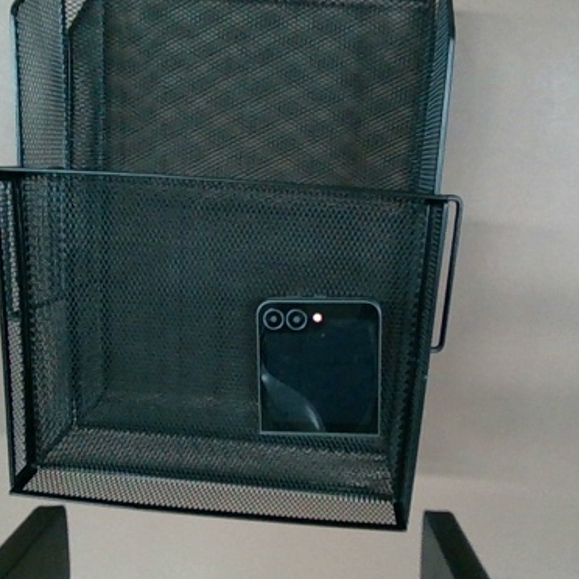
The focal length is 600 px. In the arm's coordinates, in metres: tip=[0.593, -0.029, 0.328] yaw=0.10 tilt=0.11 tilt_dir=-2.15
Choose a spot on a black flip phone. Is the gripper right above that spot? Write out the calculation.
Black flip phone: pixel (319, 343)
Where the gripper would land: (290, 343)
Offset right in the picture ~ 0.017 m
Offset up in the picture ~ 0.000 m
Picture right, in the arm's axes = (cos(yaw), sin(yaw)) = (cos(0.10), sin(0.10)) = (0.995, 0.100)
Picture up, in the arm's axes = (-sin(yaw), cos(yaw)) = (-0.100, 0.995)
Move = offset right * picture right + offset up * picture up = 0.017 * (0.995, 0.100) + 0.000 * (-0.100, 0.995) = (0.017, 0.002) m
Target = tip + move = (0.593, -0.029) + (0.017, 0.002) = (0.610, -0.027) m
Length of the move = sqrt(0.017**2 + 0.002**2) = 0.017 m
Lined up (within 0.02 m)? 0.017 < 0.02, so yes
